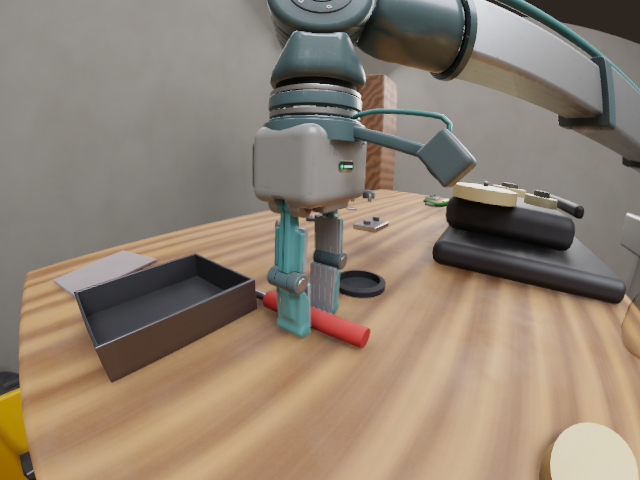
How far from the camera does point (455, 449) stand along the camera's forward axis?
3.87 inches

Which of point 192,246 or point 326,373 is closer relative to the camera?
point 326,373

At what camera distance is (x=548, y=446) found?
3.18 inches

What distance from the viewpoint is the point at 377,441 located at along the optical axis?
11.0cm

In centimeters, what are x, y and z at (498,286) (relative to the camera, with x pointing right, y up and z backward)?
(21.6, -5.6, -27.9)

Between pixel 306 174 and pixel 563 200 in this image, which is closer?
pixel 306 174

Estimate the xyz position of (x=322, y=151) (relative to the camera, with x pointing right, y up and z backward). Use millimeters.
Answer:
(1, 49, -147)

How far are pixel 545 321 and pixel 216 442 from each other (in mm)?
293

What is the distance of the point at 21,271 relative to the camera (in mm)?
680

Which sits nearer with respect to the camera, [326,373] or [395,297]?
[326,373]

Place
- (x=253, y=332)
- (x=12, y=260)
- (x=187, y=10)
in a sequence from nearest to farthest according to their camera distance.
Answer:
1. (x=253, y=332)
2. (x=12, y=260)
3. (x=187, y=10)

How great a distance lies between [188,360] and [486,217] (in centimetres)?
40.4

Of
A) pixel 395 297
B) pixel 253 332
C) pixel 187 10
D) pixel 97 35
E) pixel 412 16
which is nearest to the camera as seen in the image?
pixel 412 16

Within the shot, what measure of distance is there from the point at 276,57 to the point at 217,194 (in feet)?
3.673

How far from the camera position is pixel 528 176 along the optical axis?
160.3 centimetres

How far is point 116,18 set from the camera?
0.748m

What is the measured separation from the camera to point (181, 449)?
95 mm

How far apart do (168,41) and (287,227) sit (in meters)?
1.583

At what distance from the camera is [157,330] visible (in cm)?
15.3

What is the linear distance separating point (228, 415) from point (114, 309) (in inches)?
6.38

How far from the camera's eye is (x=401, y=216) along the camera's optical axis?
0.650 metres

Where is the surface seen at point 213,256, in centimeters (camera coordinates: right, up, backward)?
(-14.5, -2.2, -35.2)

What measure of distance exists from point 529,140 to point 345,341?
220.9 cm
